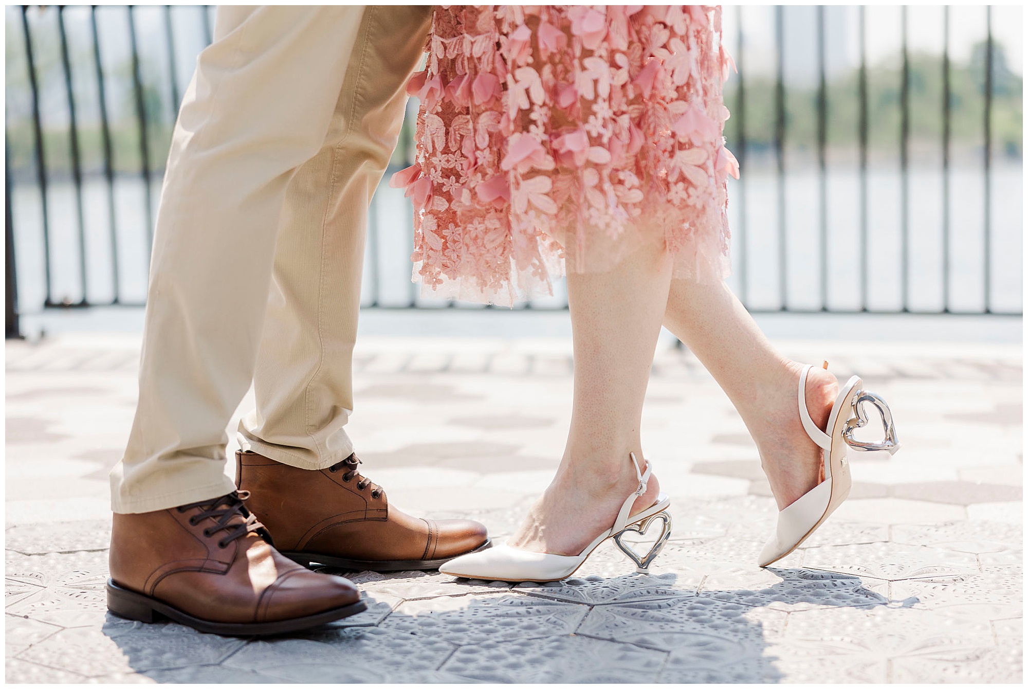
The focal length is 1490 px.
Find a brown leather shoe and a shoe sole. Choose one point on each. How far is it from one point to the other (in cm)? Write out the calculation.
Brown leather shoe: at (216, 574), depth ≈ 161.6 cm
Shoe sole: at (172, 614), depth ≈ 162.8 cm
Gap across the image ≈ 6.7 cm
Depth gap = 162.8 − 161.6 = 1.2 cm
Distance = √(gap across the image² + depth gap²) = √(6.7² + 1.2²) = 6.8 cm
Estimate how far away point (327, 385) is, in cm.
185.5
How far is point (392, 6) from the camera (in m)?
1.769
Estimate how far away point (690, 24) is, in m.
1.722
